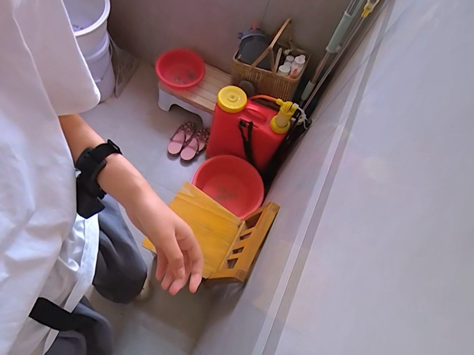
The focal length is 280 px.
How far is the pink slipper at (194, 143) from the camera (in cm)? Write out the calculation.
Opposite edges: (208, 129), (183, 161)
Real span across the line of sight: about 22.3 cm
Span in the image = sqrt((208 - 183)^2 + (161 - 129)^2) = 41 px
Depth = focal length * real span / span in the image = 280 * 22.3 / 41 = 152.3 cm
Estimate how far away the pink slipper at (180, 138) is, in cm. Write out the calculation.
Opposite edges: (191, 122), (169, 154)
Real span across the line of sight: about 21.9 cm
Span in the image = sqrt((191 - 169)^2 + (154 - 122)^2) = 39 px
Depth = focal length * real span / span in the image = 280 * 21.9 / 39 = 157.2 cm
